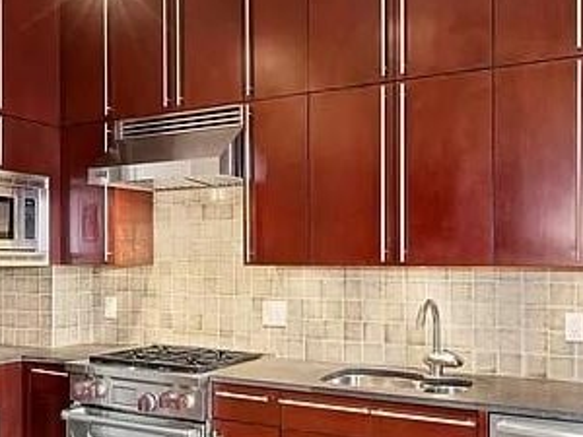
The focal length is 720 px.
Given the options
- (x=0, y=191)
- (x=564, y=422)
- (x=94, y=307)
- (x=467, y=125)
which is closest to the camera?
(x=564, y=422)

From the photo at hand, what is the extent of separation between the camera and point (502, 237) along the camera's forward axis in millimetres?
2783

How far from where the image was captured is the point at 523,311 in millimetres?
3057

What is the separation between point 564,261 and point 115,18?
2407mm

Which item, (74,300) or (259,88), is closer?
(259,88)

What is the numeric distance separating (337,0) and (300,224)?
959mm

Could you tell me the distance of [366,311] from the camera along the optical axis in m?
3.36

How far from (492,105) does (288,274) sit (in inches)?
50.6

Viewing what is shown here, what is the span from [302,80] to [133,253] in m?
1.34

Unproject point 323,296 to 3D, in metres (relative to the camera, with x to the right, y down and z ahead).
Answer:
(0.15, 0.38, 3.47)

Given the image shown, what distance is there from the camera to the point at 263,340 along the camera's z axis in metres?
3.60

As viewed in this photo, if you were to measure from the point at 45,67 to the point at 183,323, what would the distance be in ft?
5.06

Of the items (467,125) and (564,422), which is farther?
(467,125)

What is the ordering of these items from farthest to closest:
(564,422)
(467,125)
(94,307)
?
(94,307), (467,125), (564,422)

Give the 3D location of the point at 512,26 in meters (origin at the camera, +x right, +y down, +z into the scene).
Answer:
(0.81, -0.71, 2.78)

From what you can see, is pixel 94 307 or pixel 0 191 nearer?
pixel 0 191

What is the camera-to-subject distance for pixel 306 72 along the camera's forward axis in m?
3.16

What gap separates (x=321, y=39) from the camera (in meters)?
3.13

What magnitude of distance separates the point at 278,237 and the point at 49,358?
1.29m

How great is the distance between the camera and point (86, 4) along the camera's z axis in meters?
3.74

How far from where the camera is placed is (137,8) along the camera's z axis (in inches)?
141

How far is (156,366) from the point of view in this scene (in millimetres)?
3139

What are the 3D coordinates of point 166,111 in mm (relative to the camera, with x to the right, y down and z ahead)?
(-614, -520, 3480)
